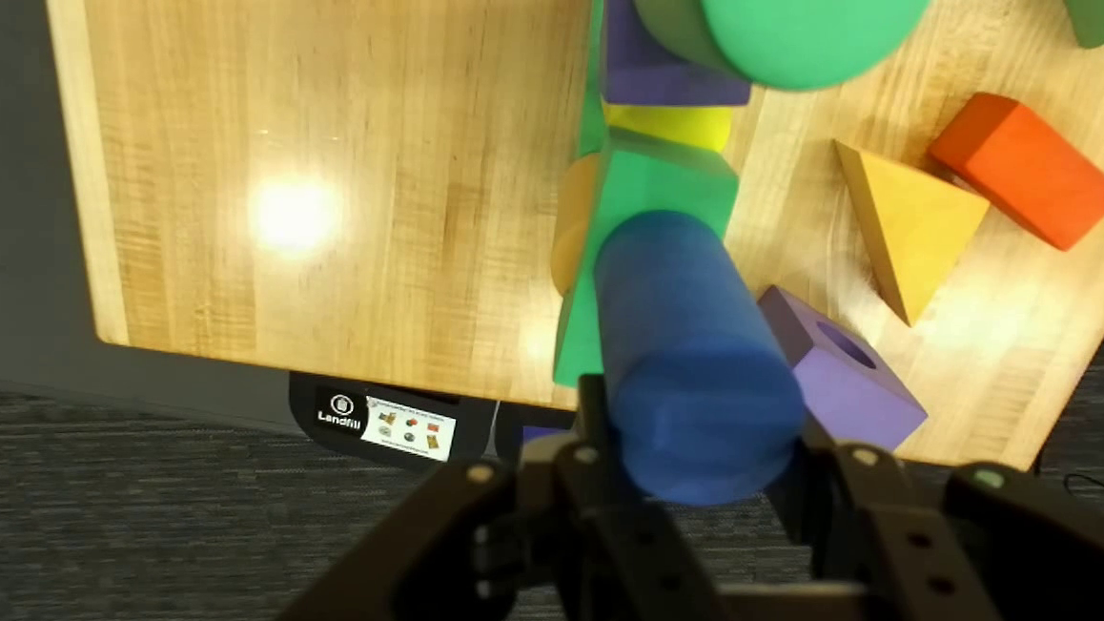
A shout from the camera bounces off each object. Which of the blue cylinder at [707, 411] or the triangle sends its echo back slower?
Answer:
the triangle
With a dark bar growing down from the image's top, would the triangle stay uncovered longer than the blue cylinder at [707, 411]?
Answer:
no
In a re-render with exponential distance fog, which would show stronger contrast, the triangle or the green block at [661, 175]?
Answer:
the green block
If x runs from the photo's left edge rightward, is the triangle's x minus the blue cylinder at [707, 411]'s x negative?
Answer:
no
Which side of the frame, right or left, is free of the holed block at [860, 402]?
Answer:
left
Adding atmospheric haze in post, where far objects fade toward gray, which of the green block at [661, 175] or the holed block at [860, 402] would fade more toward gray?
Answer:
the holed block
